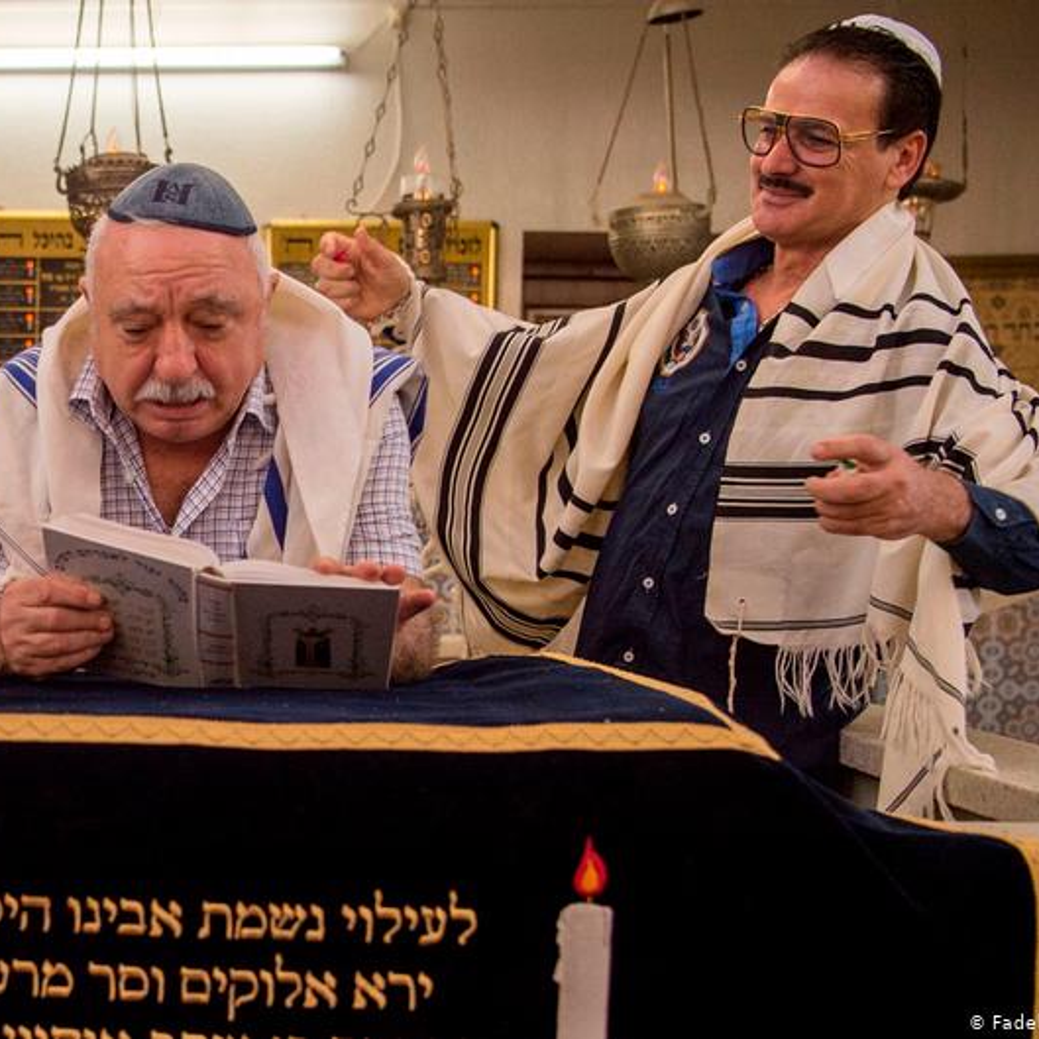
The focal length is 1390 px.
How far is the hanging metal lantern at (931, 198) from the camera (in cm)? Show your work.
Opposite edges: (965, 176), (923, 237)
Real span ≈ 26.2 cm
Apparent span = √((965 - 923)² + (237 - 176)²) = 74 px
Depth = focal length × real span / apparent span = 1390 × 26.2 / 74 = 492.1 cm
